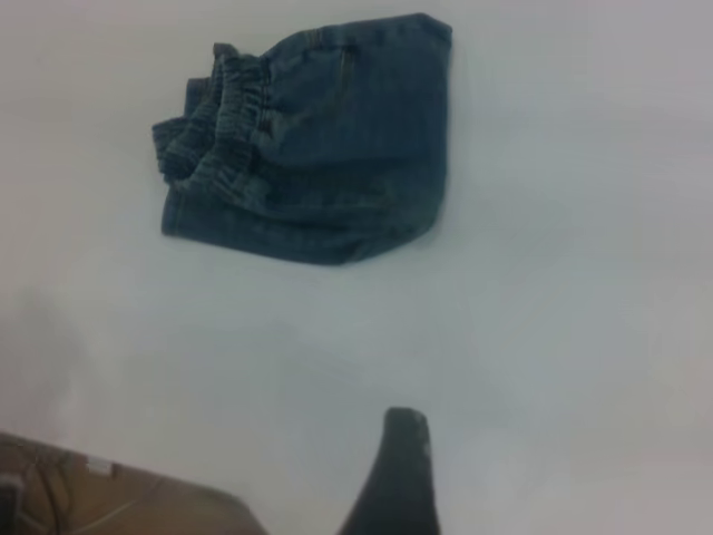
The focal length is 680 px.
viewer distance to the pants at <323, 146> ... 61 cm.
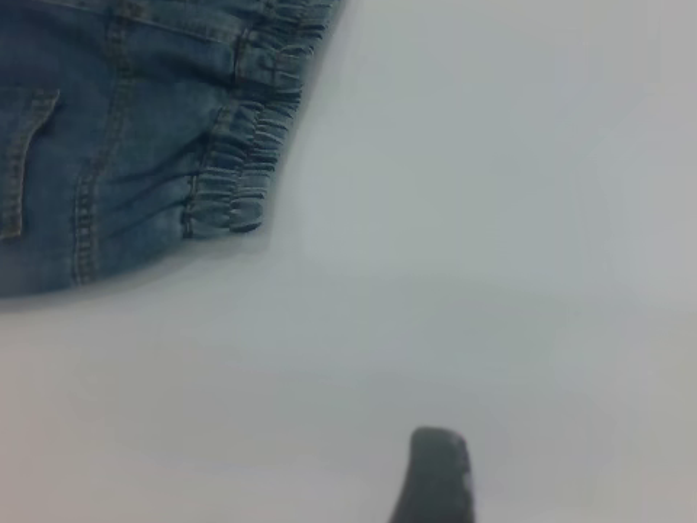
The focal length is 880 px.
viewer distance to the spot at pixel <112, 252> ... 47 cm.
